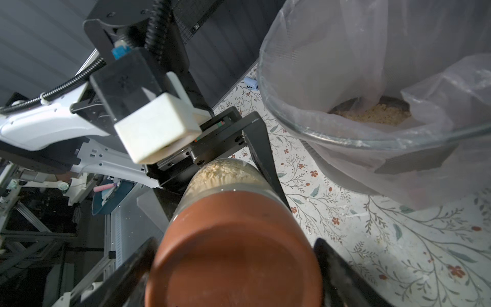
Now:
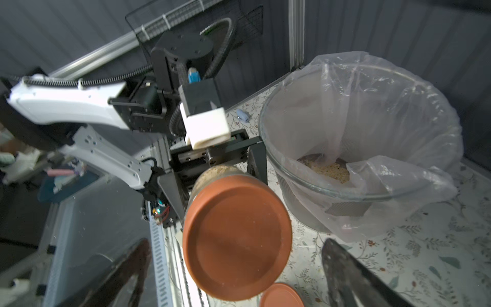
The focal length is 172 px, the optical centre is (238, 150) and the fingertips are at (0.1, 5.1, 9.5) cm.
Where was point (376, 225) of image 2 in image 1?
[470, 174]
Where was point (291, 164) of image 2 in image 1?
[308, 117]
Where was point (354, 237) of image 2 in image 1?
[427, 197]
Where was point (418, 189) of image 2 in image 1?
out of view
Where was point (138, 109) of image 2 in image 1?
[102, 109]
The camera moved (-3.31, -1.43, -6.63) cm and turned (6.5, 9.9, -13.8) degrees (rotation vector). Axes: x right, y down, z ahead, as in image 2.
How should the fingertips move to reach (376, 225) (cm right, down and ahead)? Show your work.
Same point in image 1: (470, 174)
Lens distortion: small
Corrected for the turn = (470, 174) rotated by (-6.5, -9.9, 13.8) degrees = (396, 232)
Disparity in x = 396 − 376 = 20 px
Pixels from centre = 396 − 238 = 158 px
Depth = (focal length × move right − pixels from centre × move ahead) ÷ disparity = (172 × (-3.31) − 158 × (-6.63)) ÷ 20 = (-569.32 − (-1047.54)) ÷ 20 = 478.22 ÷ 20 = 23.9 cm
Right of the camera ≈ 19.3 cm
Down from the camera ≈ 9.7 cm
Offset = (right, down, depth) − fingertips = (19.3, 9.7, 23.9) − (0.1, 5.1, 9.5) = (19.2, 4.6, 14.4) cm
If I closed now, would that point be between the fingertips? no
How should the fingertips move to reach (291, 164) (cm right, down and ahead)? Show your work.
Same point in image 1: (308, 117)
Lens distortion: small, but non-square pixels can throw off triangulation
Depth by eye ≈ 24.4 cm
Right of the camera ≈ 7.5 cm
Down from the camera ≈ 1.8 cm
Offset = (right, down, depth) − fingertips = (7.5, 1.8, 24.4) − (0.1, 5.1, 9.5) = (7.4, -3.3, 14.9) cm
If I closed now, would that point be between the fingertips? no
